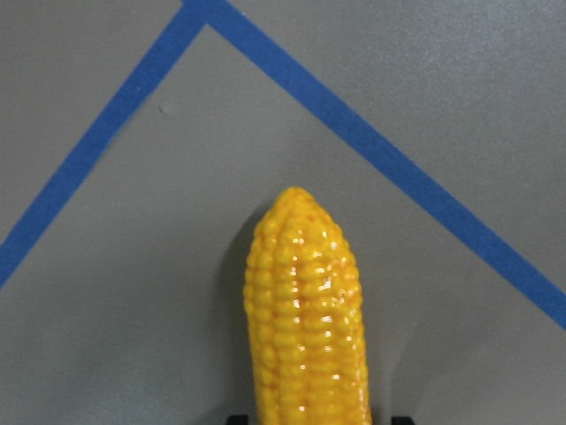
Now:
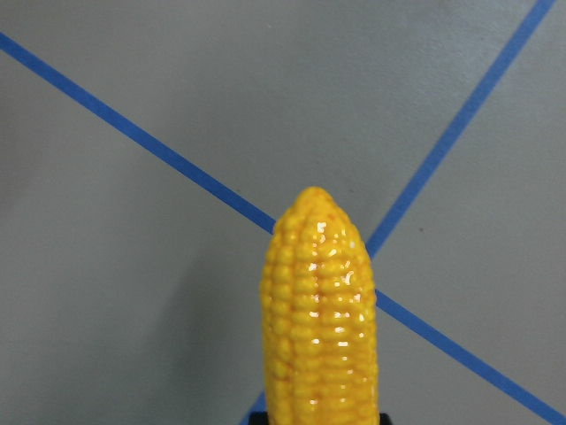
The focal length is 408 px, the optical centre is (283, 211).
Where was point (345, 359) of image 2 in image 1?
moved
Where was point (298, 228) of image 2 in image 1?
moved
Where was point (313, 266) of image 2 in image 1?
moved
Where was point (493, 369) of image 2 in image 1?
[472, 214]
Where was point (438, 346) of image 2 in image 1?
[371, 159]
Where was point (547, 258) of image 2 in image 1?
out of view
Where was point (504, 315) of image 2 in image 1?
[507, 106]
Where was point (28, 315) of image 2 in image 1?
out of view
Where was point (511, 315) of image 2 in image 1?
[521, 107]
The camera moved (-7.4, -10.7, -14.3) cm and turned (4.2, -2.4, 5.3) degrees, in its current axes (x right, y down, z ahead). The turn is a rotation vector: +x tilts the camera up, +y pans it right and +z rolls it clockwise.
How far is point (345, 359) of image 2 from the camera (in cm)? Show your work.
In image 1: it moved, so can't triangulate
Estimated depth ≈ 13.0 cm
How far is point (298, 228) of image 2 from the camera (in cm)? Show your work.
In image 1: it moved, so can't triangulate
Estimated depth ≈ 14.1 cm
